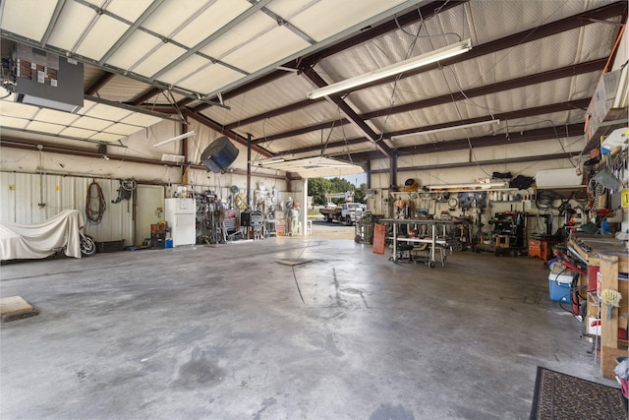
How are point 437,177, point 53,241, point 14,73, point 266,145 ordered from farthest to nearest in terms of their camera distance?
point 266,145
point 437,177
point 53,241
point 14,73

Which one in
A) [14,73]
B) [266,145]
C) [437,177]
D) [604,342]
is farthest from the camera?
[266,145]

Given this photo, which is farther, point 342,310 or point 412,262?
point 412,262

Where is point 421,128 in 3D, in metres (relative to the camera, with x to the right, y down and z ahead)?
(3.42, -2.62, 9.05)

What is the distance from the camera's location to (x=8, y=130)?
7199mm

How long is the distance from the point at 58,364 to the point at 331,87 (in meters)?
5.12

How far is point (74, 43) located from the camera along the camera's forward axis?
3.24 m

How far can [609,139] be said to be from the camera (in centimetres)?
290

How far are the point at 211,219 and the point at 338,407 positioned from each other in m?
10.1

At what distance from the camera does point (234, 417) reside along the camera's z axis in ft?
5.95

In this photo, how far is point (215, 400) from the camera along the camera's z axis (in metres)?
1.97

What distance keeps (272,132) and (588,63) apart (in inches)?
367

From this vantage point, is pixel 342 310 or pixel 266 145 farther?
pixel 266 145

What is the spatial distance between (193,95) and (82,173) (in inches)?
249

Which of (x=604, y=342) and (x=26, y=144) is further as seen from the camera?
(x=26, y=144)

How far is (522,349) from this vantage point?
2729mm

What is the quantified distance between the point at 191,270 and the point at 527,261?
27.5 ft

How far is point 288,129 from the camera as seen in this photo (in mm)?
11023

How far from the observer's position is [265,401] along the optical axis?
6.44ft

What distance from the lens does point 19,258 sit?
6727 mm

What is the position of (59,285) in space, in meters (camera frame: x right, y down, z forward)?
(-4.39, 1.30, 4.84)

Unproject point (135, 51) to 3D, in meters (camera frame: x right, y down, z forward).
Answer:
(-2.18, -1.92, 3.42)

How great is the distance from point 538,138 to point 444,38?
522 cm
